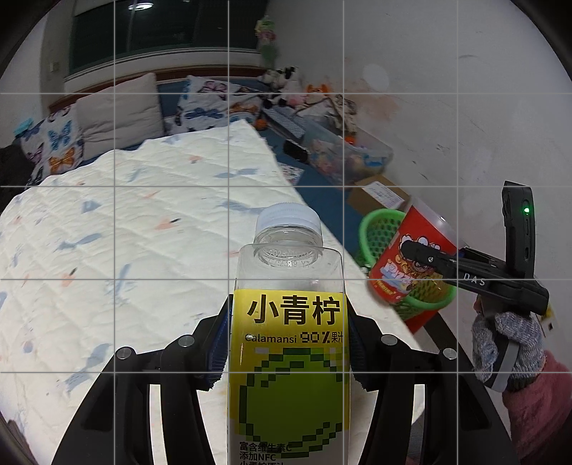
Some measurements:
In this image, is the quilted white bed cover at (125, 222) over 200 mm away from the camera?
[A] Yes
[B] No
A
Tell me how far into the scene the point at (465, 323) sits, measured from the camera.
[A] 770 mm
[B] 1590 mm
A
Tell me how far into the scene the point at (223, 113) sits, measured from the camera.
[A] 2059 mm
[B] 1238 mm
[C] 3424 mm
B
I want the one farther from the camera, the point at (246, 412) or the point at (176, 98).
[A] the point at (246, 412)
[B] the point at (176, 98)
B
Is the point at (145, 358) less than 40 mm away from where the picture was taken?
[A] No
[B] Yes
A
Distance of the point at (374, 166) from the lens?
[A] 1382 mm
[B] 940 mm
B
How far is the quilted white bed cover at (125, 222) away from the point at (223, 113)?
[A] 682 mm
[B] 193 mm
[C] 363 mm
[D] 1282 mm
D
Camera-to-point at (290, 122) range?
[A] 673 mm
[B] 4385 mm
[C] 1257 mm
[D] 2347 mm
C
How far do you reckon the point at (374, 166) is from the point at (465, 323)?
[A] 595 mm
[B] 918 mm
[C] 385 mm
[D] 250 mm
B
